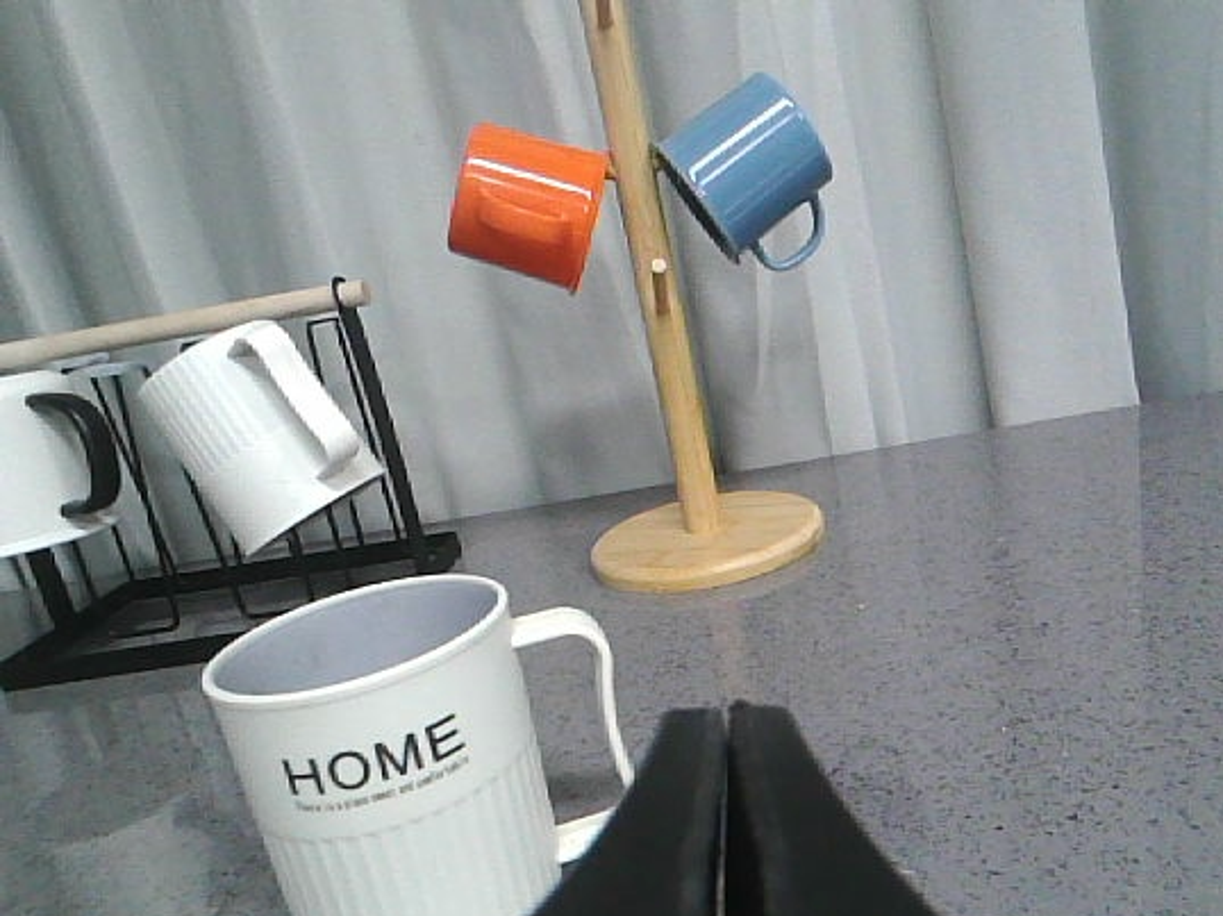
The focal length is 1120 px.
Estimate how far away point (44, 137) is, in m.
0.747
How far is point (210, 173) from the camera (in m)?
0.749
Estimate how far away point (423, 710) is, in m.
0.287
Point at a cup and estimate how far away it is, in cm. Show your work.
Location: (751, 160)
Edges: (702, 222), (819, 138)
Apparent size = √((819 − 702)² + (222 − 138)²) = 144 px
Physical size ≈ 7.2 cm
Depth = focal length × physical size ÷ apparent size = 1120 × 7.2 ÷ 144 = 56.0 cm
